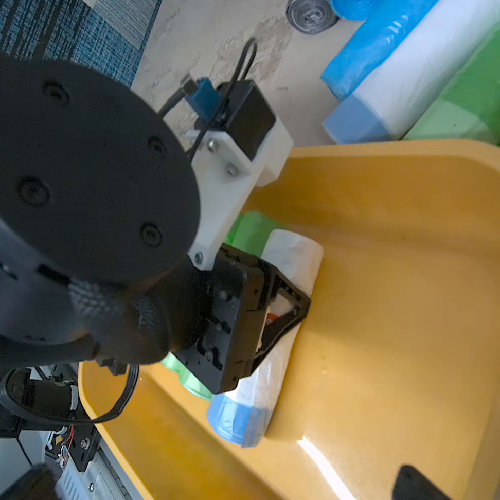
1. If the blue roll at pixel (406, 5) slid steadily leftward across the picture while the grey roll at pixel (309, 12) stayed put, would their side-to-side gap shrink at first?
Yes.
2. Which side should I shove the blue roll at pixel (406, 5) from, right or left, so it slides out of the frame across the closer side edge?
Left.
